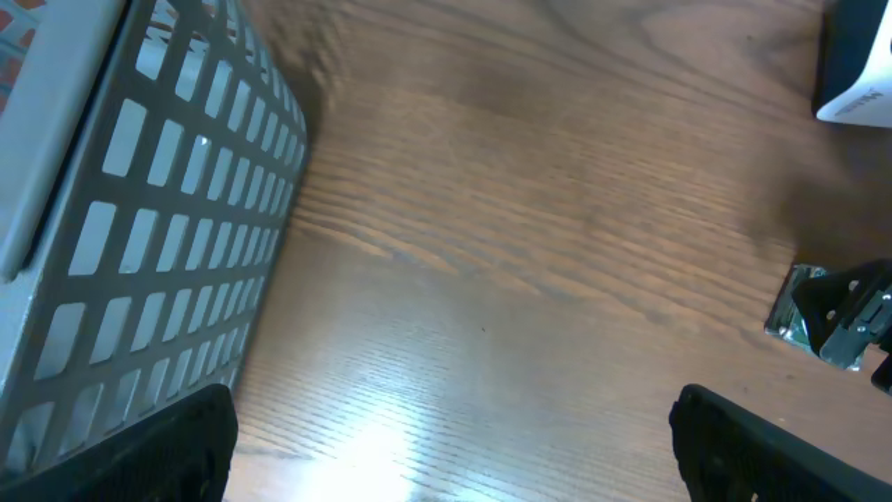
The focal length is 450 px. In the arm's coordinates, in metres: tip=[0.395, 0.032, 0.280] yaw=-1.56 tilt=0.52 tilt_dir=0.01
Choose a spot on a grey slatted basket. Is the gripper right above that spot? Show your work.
Grey slatted basket: pixel (131, 297)
Spot straight below the gripper: (448, 314)
Offset right in the image ≈ -0.131 m
Offset up in the image ≈ 0.019 m
Image right, in the arm's axes = (cos(yaw), sin(yaw)) = (cos(-1.56), sin(-1.56)) = (0.011, -1.000)
Image up, in the arm's axes = (-sin(yaw), cos(yaw)) = (1.000, 0.011)
Move = offset right × image right + offset up × image up = -0.131 × (0.011, -1.000) + 0.019 × (1.000, 0.011) = (0.018, 0.131) m
Target = tip + move = (0.395, 0.032) + (0.018, 0.131) = (0.413, 0.163) m
Length of the move = √(0.018² + 0.131²) = 0.132 m
Lined up (within 0.02 m)? 0.132 ≥ 0.02, so no
